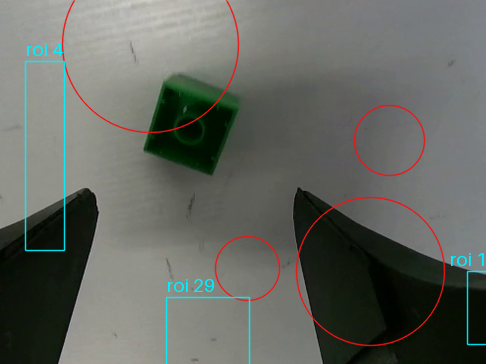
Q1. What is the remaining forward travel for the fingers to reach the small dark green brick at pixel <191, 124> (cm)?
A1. 3.3 centimeters

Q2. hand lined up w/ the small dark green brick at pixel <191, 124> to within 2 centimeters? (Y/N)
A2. Y

